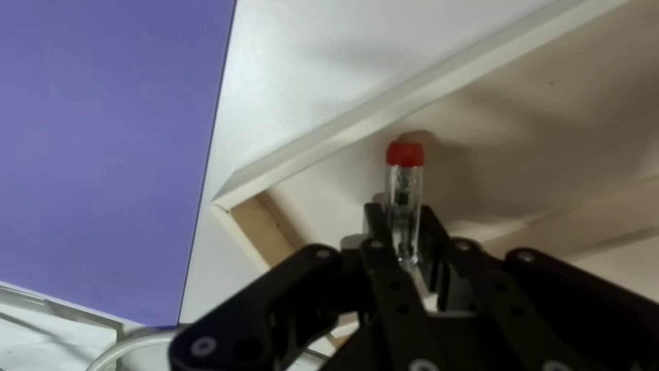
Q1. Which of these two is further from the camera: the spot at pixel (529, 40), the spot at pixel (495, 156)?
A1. the spot at pixel (495, 156)

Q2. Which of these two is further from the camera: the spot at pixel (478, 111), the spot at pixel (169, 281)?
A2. the spot at pixel (169, 281)

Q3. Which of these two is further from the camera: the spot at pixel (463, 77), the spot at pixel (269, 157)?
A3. the spot at pixel (269, 157)

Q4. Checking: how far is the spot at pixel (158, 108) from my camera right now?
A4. 165 mm

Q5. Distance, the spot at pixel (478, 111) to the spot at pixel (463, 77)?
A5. 29 mm

